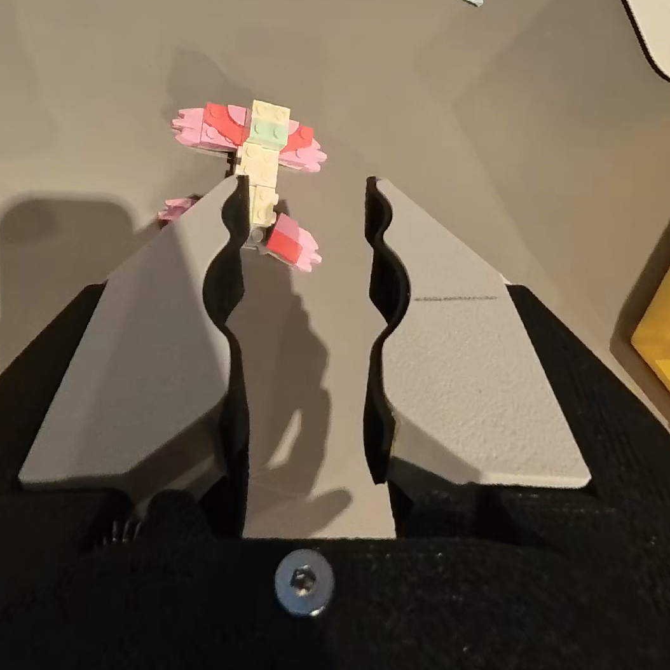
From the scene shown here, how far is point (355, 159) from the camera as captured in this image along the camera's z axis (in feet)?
0.781

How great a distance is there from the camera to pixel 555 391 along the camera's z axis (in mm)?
79

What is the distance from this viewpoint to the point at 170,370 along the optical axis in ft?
0.260

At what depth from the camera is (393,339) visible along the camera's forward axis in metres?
0.085

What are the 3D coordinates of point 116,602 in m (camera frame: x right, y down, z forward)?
(-0.021, 0.024, 0.054)

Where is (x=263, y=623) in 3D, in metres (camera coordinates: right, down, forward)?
(-0.007, 0.025, 0.054)

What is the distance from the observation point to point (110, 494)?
67mm

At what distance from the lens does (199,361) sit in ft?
0.265

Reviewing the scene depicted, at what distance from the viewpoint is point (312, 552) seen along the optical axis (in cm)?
5.9

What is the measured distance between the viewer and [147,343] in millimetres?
83

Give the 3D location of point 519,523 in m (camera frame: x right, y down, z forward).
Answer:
(0.021, 0.020, 0.066)

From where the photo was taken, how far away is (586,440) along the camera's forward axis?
0.242 feet
